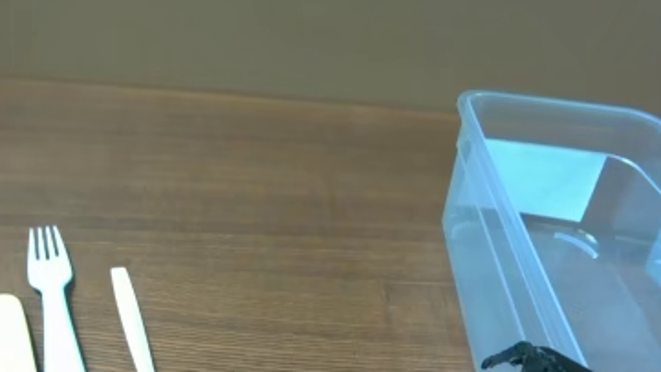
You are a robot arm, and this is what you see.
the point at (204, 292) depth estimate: 35.6 cm
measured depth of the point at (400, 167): 52.6 cm
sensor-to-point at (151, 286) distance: 35.1 cm
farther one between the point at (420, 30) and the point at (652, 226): the point at (420, 30)
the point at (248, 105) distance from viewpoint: 59.2 cm
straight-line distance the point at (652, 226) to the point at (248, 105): 35.2 cm
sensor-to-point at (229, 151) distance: 50.9 cm
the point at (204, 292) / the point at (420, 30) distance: 36.1 cm
